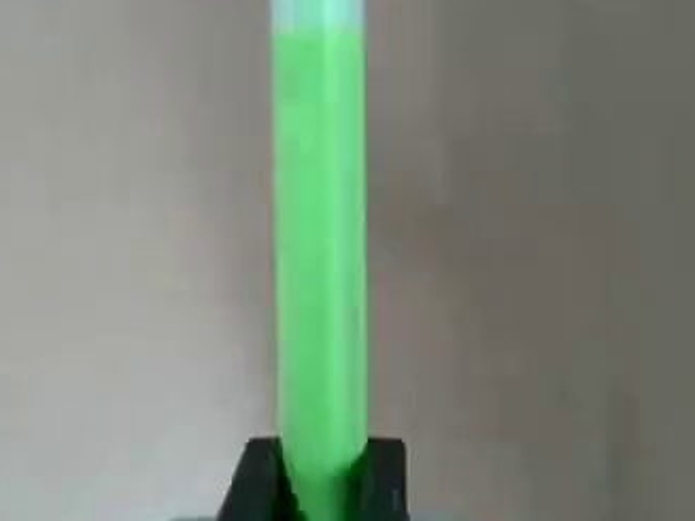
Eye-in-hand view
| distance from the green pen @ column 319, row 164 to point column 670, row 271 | 26.4 cm |
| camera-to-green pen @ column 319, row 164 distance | 13.5 cm |
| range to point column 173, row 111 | 36.1 cm |
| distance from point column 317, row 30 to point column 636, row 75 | 26.6 cm |
